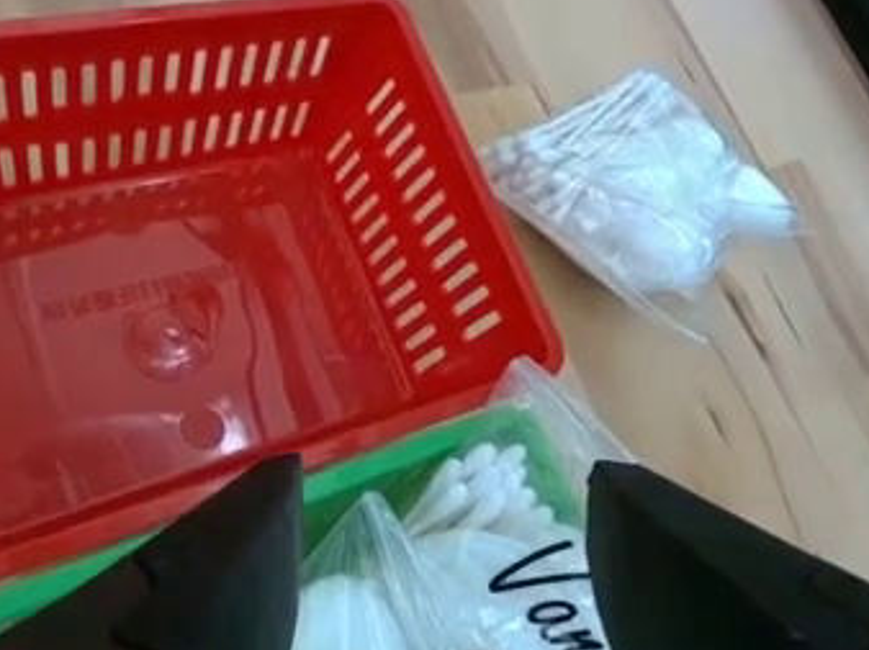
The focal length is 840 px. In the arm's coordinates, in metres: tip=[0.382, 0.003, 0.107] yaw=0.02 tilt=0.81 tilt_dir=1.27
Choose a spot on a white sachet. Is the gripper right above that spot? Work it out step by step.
White sachet: at (440, 623)
Spot straight below the gripper: (313, 556)
Gap right in the image: about 0.027 m
Gap up in the image: about -0.013 m
Image right, in the arm's axes = (cos(yaw), sin(yaw)) = (cos(0.02), sin(0.02)) = (1.000, 0.020)
Image up, in the arm's axes = (-sin(yaw), cos(yaw)) = (-0.020, 1.000)
Move = gap right * image right + gap up * image up = 0.027 * (1.000, 0.020) + (-0.013) * (-0.020, 1.000) = (0.027, -0.012) m
Goal = tip + move = (0.382, 0.003) + (0.027, -0.012) = (0.409, -0.009) m
Distance to move = sqrt(0.027^2 + (-0.012)^2) = 0.030 m
Lined up (within 0.02 m)? 0.030 >= 0.02, so no
